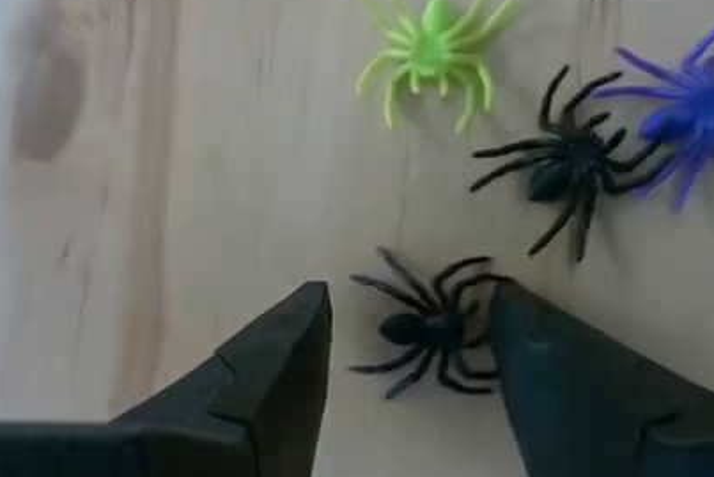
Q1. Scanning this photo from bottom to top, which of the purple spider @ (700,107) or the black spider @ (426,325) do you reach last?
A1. the purple spider

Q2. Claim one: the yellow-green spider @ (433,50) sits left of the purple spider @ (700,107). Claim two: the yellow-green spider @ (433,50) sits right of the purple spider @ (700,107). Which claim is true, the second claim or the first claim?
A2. the first claim

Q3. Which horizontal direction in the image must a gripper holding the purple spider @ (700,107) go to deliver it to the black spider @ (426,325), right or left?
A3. left

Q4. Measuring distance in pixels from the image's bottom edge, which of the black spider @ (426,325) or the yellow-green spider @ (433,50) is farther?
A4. the yellow-green spider

